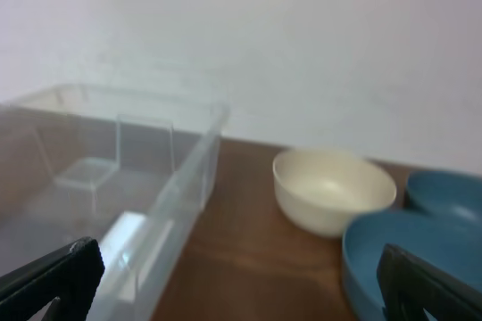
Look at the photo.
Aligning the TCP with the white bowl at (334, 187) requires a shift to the right.
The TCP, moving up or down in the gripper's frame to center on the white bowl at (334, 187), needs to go 17.0 centimetres down.
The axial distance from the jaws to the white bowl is 34.5 centimetres.
